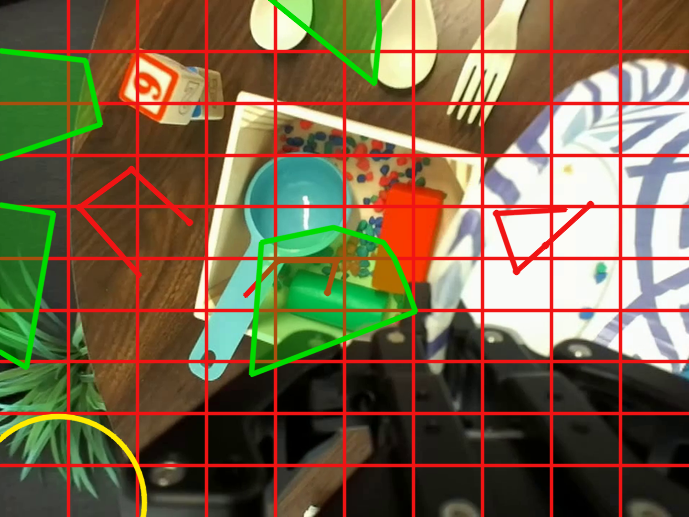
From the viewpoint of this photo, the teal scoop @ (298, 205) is 31.5 cm away.
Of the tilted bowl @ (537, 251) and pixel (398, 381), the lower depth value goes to pixel (398, 381).
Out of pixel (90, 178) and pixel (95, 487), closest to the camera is pixel (90, 178).
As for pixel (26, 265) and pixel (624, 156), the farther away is pixel (26, 265).
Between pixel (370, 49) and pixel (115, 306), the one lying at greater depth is pixel (115, 306).
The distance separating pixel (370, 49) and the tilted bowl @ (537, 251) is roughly 17.9 cm.
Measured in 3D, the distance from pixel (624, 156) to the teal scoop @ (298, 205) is 17.8 cm.
